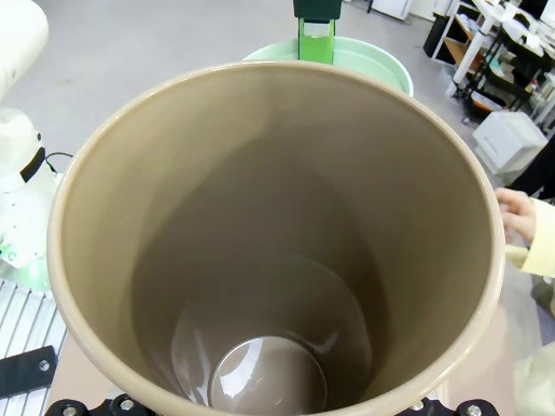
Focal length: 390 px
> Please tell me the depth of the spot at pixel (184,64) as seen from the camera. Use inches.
86.2 inches
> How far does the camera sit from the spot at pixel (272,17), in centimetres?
275.4 centimetres
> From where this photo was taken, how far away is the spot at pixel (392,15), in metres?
3.352 metres
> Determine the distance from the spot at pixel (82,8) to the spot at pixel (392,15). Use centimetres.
275.3 centimetres
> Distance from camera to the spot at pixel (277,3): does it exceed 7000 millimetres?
no
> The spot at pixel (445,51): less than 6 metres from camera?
yes
